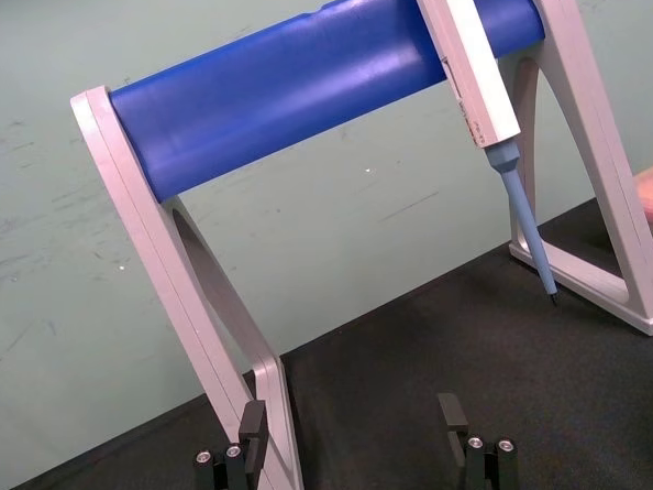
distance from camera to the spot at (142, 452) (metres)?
The camera is 0.368 m from the spot at (142, 452).
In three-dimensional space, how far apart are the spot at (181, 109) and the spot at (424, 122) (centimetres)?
It comes to 48.5 cm.
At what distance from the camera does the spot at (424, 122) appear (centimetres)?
Roughly 67.1 cm from the viewpoint.
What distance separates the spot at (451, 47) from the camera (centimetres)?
Maybe 23.7 cm.
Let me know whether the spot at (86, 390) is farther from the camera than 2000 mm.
no
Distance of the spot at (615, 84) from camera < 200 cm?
yes
